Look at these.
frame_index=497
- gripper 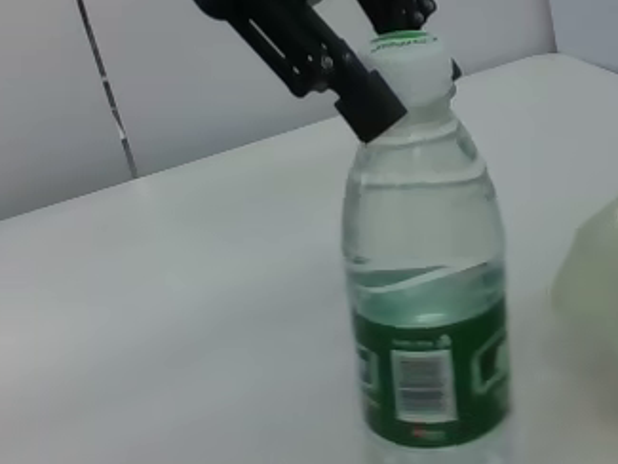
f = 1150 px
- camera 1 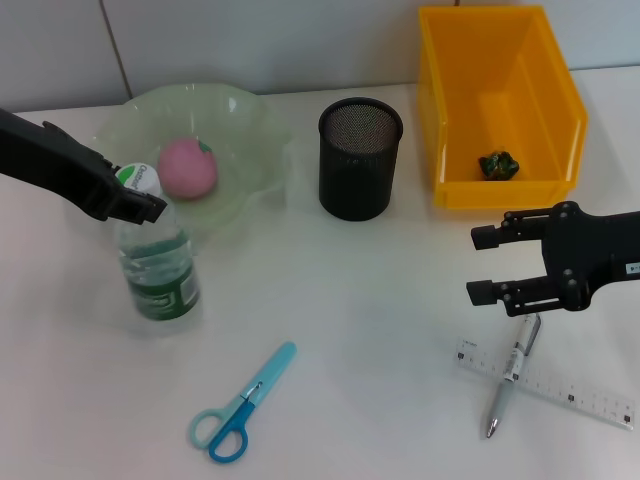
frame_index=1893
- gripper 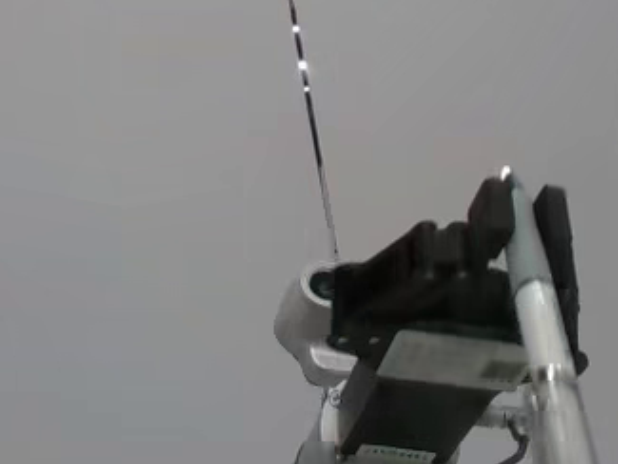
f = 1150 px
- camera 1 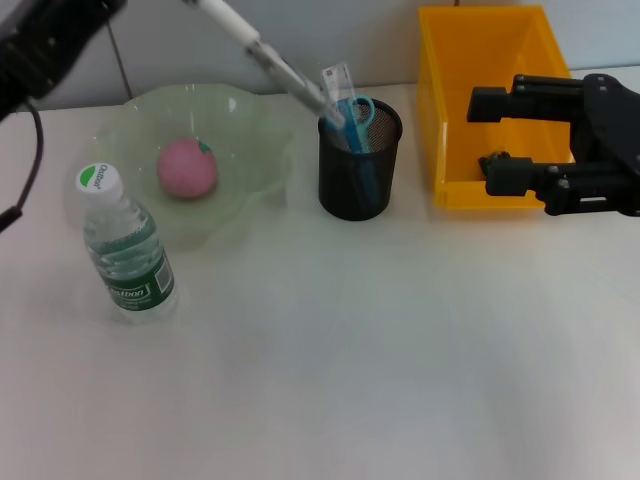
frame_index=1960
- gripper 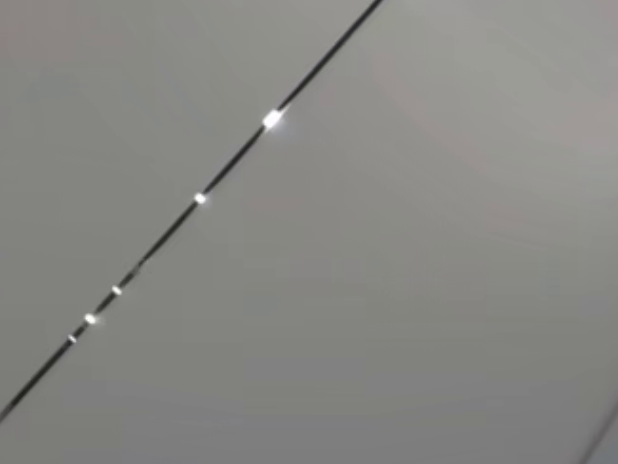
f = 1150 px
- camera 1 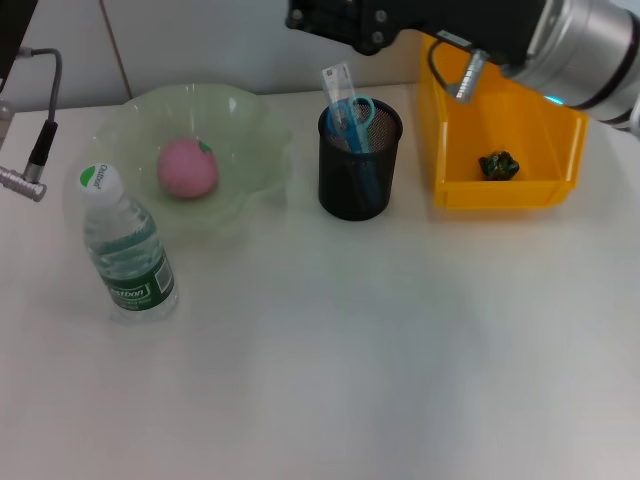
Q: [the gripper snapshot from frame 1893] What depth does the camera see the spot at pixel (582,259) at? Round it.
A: The depth is 36 inches.
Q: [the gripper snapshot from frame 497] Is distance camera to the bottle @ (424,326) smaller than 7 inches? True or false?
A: False.
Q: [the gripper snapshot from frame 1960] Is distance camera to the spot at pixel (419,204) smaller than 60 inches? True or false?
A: True.
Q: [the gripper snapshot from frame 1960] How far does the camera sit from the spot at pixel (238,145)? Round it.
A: I'd estimate 33 inches.
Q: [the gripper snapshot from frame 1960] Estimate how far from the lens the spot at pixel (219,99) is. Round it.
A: Looks like 33 inches.
